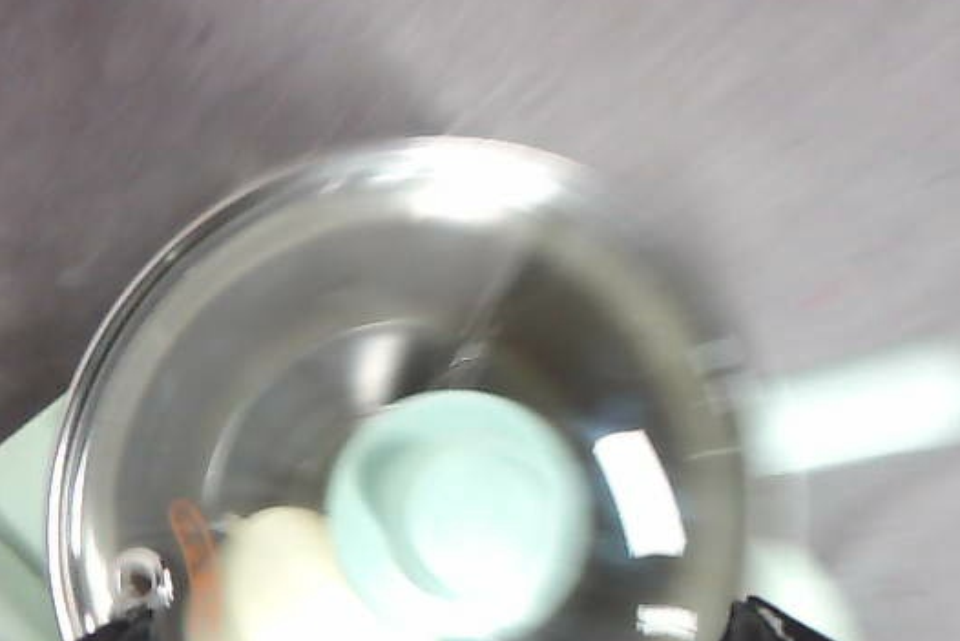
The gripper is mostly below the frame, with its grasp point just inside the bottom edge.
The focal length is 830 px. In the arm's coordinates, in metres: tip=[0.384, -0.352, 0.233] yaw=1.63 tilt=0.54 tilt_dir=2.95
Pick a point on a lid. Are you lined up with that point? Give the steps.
Lid: at (407, 419)
Going straight down, the gripper lands at: (428, 614)
Gap right in the picture ~ -0.004 m
Gap up in the picture ~ 0.036 m
Picture right, in the arm's axes = (cos(yaw), sin(yaw)) = (cos(1.63), sin(1.63)) = (-0.059, 0.998)
Picture up, in the arm's axes = (-sin(yaw), cos(yaw)) = (-0.998, -0.059)
Move = gap right * picture right + gap up * picture up = -0.004 * (-0.059, 0.998) + 0.036 * (-0.998, -0.059) = (-0.036, -0.006) m
Goal = tip + move = (0.384, -0.352) + (-0.036, -0.006) = (0.348, -0.358) m
Distance to move = sqrt((-0.036)**2 + (-0.006)**2) = 0.036 m
Lined up (within 0.02 m)? 0.036 >= 0.02, so no
